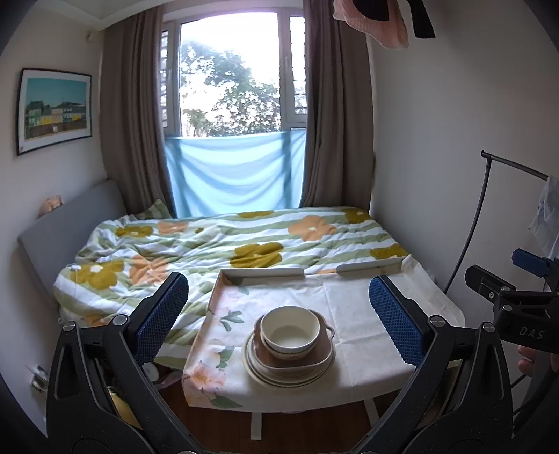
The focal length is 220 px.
Which is closer to where the photo was taken from, point [357, 364] or point [343, 260]? Tell me briefly. Answer: Should be point [357, 364].
How far back from the lens is point [353, 51]? Tell me briefly. Answer: 4.1 feet, roughly.
Distance from camera to point [246, 136]: does it exceed 3 feet? Answer yes or no. Answer: yes
what depth is point [340, 172] at
Tell me briefly. Answer: 5.3 feet, roughly.
Let me know the depth of point [239, 41]. Tell me briefly. Answer: That's 4.4 feet.
